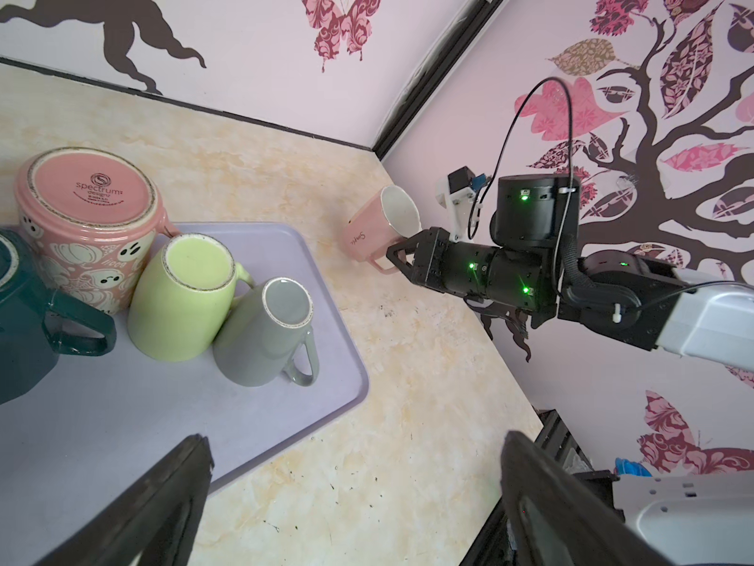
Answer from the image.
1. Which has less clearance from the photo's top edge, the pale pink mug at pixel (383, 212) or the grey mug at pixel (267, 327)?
the pale pink mug
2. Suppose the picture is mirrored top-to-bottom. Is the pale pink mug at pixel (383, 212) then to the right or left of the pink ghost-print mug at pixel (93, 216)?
right
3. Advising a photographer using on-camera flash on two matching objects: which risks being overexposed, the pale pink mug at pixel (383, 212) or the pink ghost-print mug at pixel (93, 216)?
the pink ghost-print mug
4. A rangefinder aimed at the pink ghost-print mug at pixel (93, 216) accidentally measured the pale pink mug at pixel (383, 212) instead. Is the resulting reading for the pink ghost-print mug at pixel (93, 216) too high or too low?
too high
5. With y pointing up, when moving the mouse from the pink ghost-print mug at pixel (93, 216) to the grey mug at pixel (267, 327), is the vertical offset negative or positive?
negative
